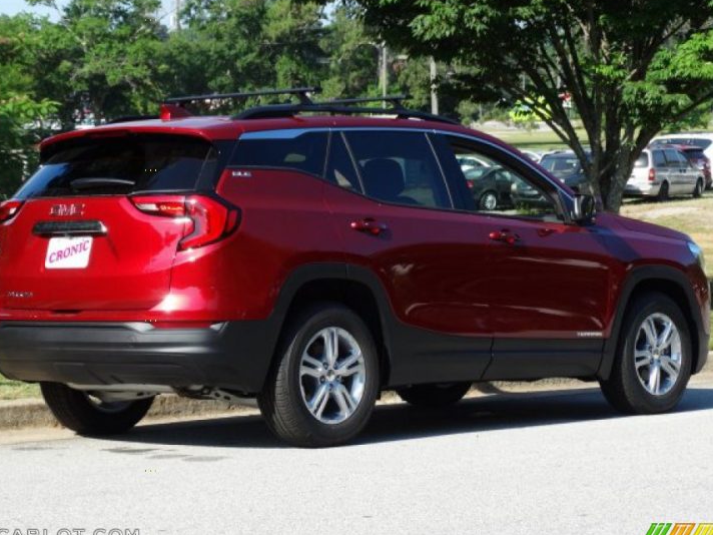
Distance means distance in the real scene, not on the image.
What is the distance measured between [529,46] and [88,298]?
11.1 metres

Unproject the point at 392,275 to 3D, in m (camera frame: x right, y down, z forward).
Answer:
(0.20, 0.04, 8.78)

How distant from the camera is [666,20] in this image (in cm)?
1725

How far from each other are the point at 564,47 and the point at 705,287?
8.98m

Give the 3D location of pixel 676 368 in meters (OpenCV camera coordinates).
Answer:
(2.19, 0.69, 10.56)

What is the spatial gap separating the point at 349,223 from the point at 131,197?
125cm

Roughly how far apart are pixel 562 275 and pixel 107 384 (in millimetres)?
3104

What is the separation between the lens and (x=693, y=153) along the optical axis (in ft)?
169

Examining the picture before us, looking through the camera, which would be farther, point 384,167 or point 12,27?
point 12,27

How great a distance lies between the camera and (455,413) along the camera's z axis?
35.6 ft

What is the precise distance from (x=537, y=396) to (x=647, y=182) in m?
34.8

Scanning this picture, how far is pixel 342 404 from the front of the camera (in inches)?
339

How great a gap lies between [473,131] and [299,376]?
7.67ft

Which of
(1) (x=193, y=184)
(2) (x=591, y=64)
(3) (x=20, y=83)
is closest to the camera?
(1) (x=193, y=184)

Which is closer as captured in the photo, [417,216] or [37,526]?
[37,526]

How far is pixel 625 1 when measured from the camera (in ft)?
58.2

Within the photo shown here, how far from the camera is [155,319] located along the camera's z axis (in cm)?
802

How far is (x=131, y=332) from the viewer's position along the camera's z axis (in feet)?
26.3

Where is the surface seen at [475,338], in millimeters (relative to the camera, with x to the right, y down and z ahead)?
(715, 425, 9263)

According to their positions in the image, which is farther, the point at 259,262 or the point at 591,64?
the point at 591,64

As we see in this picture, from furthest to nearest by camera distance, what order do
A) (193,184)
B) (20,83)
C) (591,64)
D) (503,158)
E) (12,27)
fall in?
1. (12,27)
2. (20,83)
3. (591,64)
4. (503,158)
5. (193,184)

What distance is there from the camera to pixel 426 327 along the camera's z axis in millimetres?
8971

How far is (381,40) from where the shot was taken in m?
18.6
